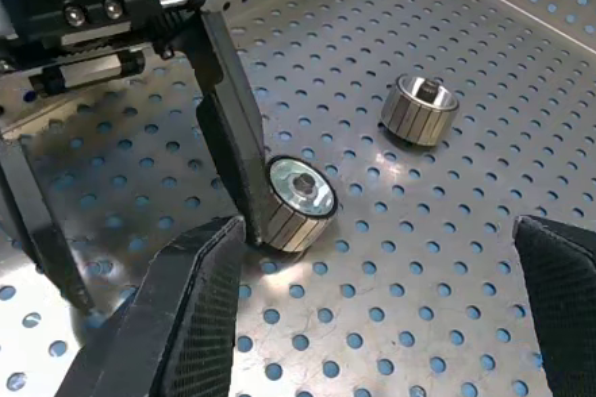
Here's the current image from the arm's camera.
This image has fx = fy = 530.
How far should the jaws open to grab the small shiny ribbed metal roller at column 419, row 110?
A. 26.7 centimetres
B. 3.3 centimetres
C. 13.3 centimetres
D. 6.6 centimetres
B
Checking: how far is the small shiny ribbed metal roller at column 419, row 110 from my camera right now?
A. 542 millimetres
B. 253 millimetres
B
